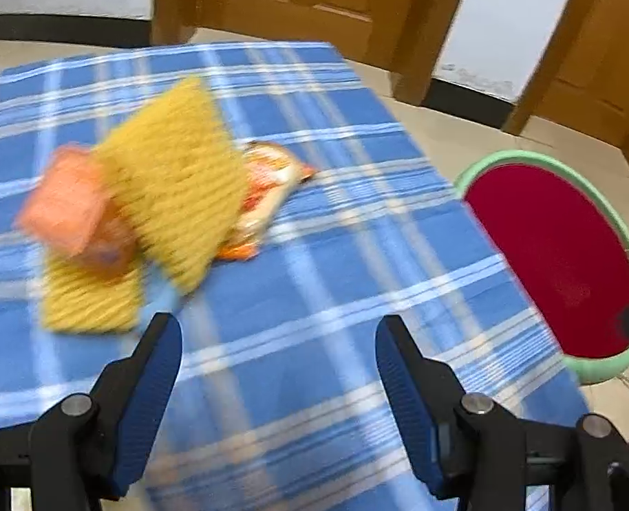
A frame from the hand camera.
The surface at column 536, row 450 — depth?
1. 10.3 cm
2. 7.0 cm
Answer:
2
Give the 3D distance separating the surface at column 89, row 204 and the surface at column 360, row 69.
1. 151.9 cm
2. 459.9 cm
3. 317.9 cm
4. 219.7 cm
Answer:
1
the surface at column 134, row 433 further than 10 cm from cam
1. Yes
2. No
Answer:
2
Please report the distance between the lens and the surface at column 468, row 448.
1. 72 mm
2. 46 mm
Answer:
1
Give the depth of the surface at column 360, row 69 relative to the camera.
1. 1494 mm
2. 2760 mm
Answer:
1
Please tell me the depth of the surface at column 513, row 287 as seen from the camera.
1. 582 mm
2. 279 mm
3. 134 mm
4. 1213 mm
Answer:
2
